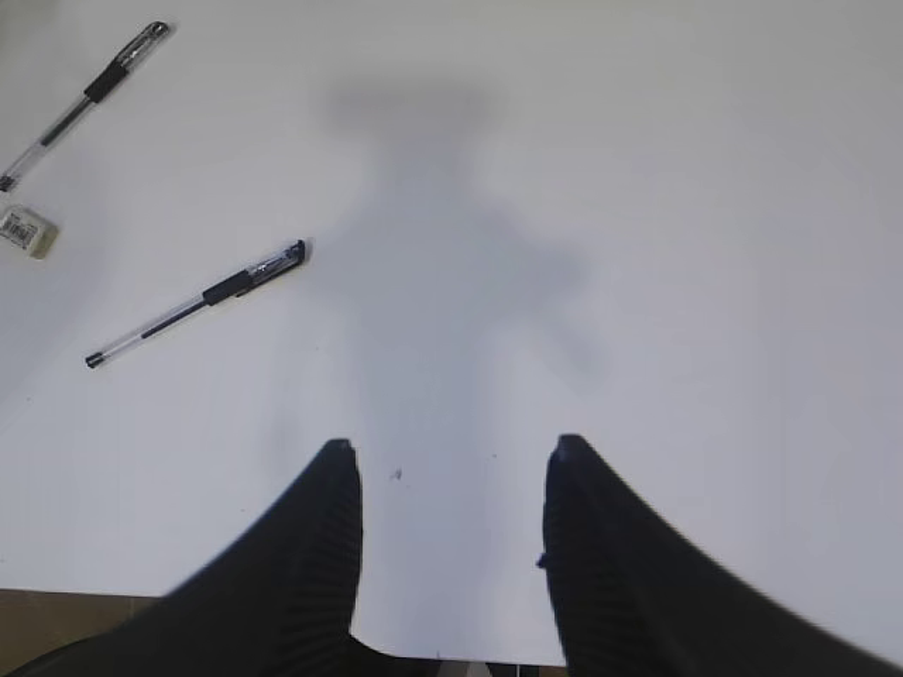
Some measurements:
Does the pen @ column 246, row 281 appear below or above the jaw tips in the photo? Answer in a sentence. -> The pen @ column 246, row 281 appears above the jaw tips in the photo.
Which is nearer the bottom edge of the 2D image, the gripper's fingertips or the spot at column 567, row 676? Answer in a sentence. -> The spot at column 567, row 676 is nearer the bottom of the 2D image than the gripper's fingertips.
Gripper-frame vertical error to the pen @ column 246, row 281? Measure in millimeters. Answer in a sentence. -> The gripper should go 83 millimetres down.
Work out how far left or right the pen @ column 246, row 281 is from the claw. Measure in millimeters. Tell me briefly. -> Roughly 116 millimetres left for the pen @ column 246, row 281.
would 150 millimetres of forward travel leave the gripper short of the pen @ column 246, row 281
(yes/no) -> Yes
